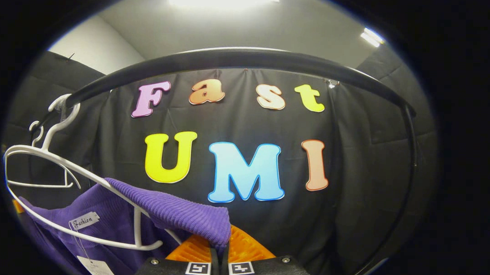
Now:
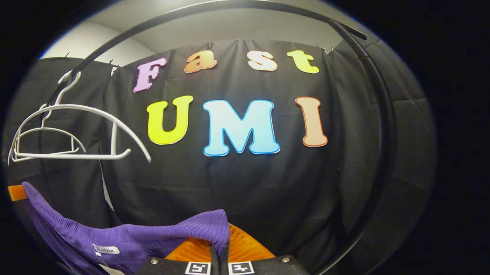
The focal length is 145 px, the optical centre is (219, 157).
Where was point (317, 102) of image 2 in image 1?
[322, 145]
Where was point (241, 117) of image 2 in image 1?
[248, 163]
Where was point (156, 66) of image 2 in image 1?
[158, 91]
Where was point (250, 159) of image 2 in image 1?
[255, 205]
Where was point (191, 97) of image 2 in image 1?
[195, 134]
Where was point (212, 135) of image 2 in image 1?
[218, 181]
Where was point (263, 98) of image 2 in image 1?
[270, 142]
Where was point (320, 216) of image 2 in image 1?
[316, 250]
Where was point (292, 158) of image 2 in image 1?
[294, 203]
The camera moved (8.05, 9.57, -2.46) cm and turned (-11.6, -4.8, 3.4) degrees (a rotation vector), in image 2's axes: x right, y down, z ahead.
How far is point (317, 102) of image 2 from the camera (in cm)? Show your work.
Same point in image 1: (322, 145)
Lens distortion: too large to triangulate
Estimated depth ≈ 62.1 cm
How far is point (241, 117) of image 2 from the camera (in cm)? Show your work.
Same point in image 1: (248, 163)
Lens distortion: too large to triangulate
Estimated depth ≈ 69.3 cm
